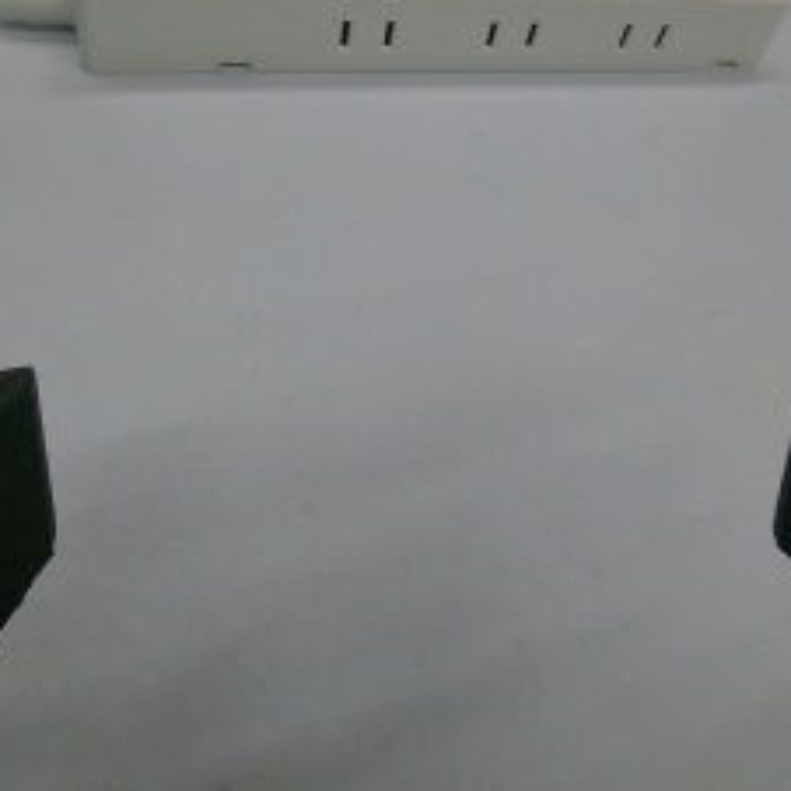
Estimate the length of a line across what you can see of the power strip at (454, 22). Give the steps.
True size ≈ 23.2 cm
Edges: (8, 22), (778, 22)
Size in the image = 778 − 8 = 770 px
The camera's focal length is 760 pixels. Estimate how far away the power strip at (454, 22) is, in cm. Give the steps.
Depth = focal length × true size / size in the image = 760 × 23.2 / 770 = 22.9 cm
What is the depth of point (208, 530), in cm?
13.6
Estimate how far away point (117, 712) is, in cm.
11.7
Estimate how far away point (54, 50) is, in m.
0.208
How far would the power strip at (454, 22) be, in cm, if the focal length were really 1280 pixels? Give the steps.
Depth = focal length × true size / size in the image = 1280 × 23.2 / 770 = 38.6 cm
